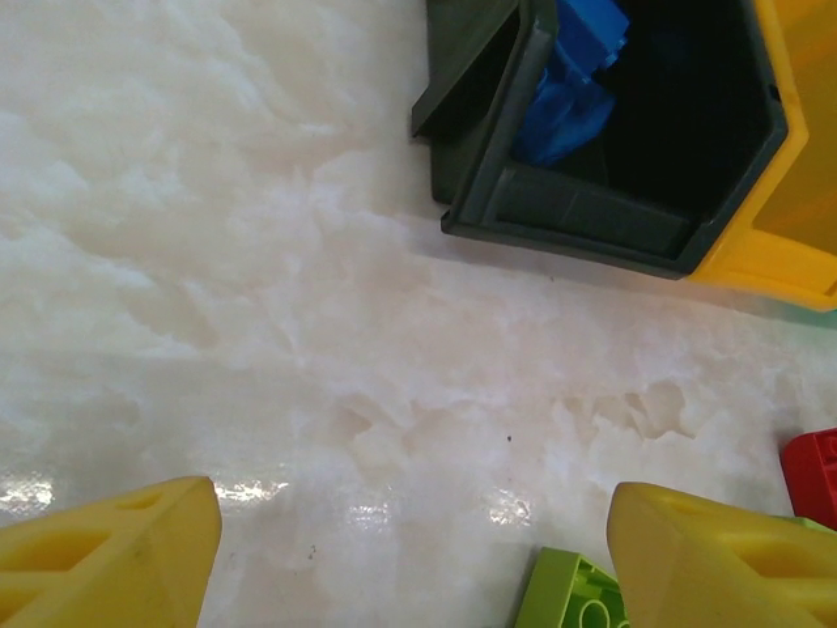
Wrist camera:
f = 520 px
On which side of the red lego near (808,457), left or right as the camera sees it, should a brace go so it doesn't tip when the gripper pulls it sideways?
Left.
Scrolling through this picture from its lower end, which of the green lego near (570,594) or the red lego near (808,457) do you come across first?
The green lego.
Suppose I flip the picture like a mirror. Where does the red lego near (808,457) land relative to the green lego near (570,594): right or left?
Left.
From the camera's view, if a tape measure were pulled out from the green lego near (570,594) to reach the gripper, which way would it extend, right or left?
Left.
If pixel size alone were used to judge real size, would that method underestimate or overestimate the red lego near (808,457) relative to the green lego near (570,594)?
Underestimate.
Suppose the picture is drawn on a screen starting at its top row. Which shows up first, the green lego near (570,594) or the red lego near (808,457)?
The red lego.
